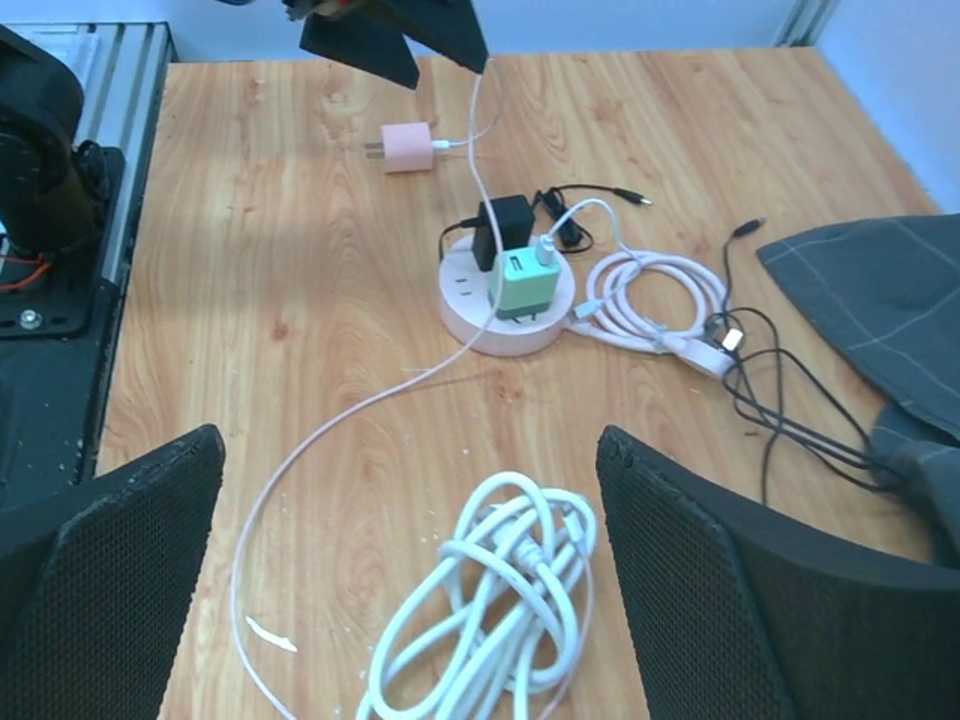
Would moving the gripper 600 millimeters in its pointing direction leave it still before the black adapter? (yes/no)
no
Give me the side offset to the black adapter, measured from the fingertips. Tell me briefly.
59 millimeters to the right.
